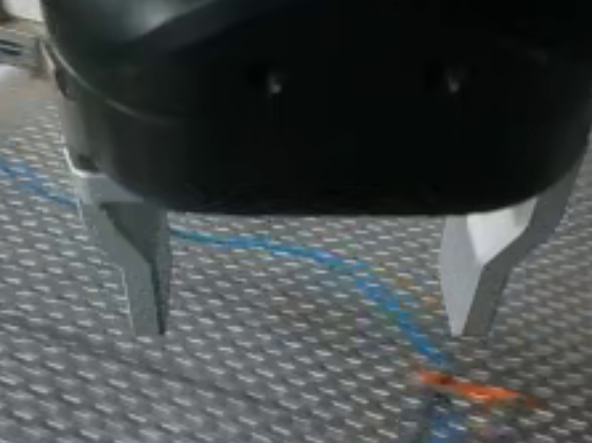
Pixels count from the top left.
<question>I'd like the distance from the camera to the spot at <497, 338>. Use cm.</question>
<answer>55.4 cm.</answer>
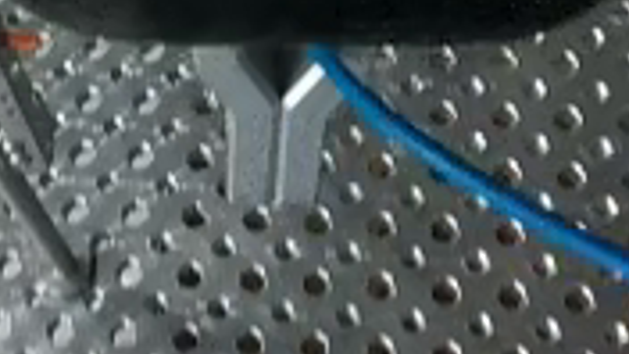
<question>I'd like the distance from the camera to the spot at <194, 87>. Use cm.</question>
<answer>37.0 cm.</answer>
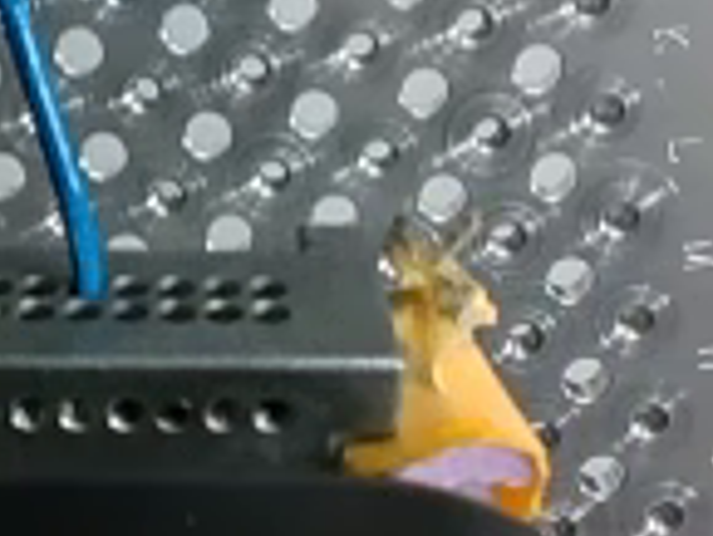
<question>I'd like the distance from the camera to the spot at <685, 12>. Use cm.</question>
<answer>27.2 cm.</answer>
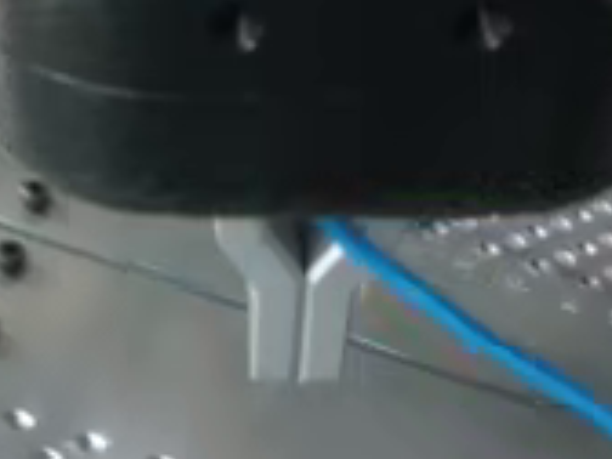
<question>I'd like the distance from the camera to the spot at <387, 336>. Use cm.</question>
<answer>35.9 cm.</answer>
